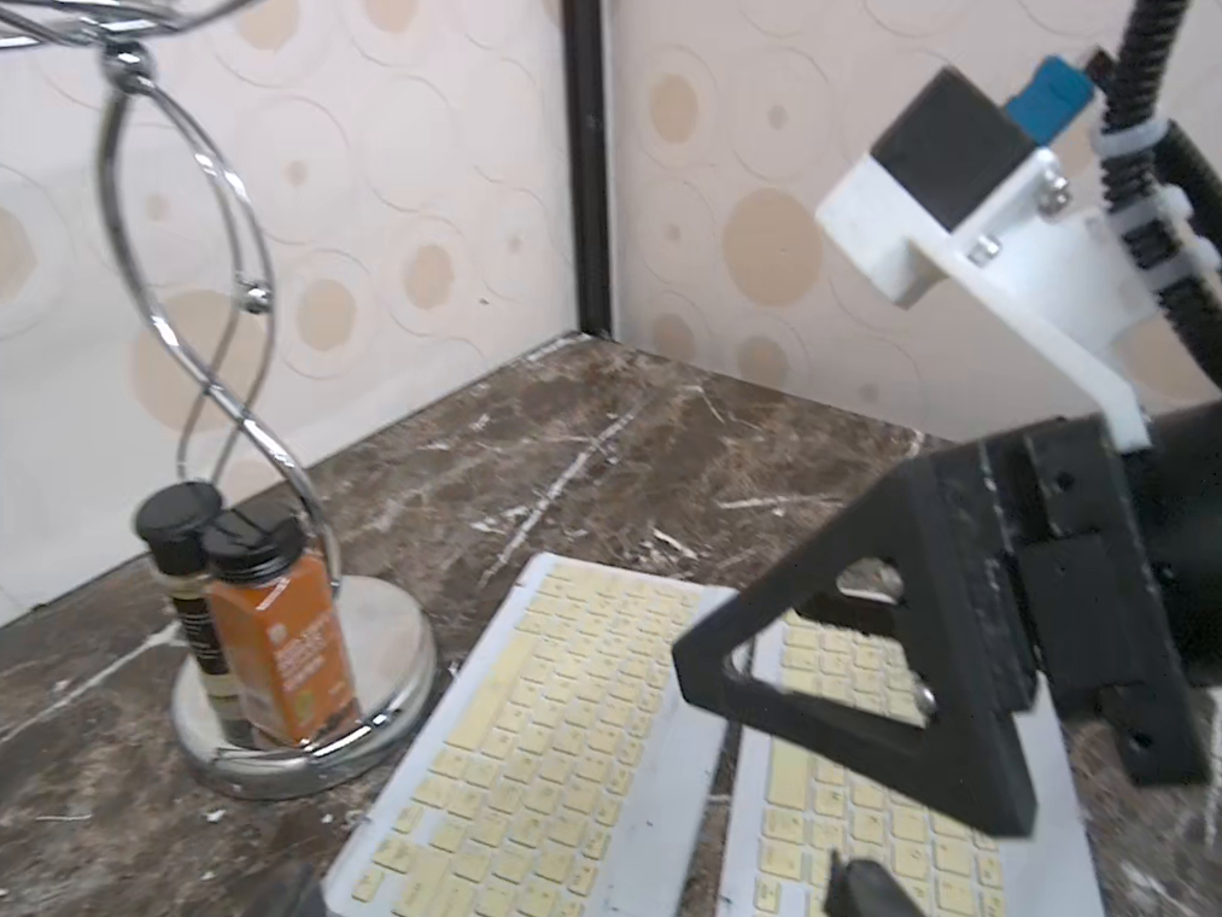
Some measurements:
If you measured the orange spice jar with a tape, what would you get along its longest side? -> 112 millimeters
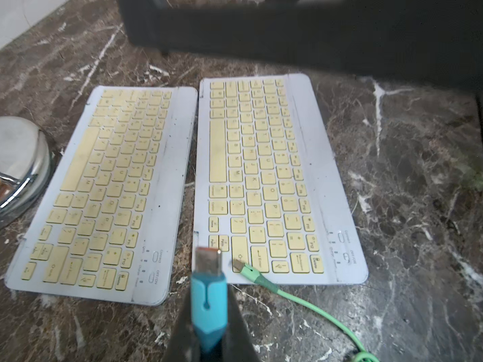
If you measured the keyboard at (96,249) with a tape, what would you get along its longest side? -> 244 millimeters
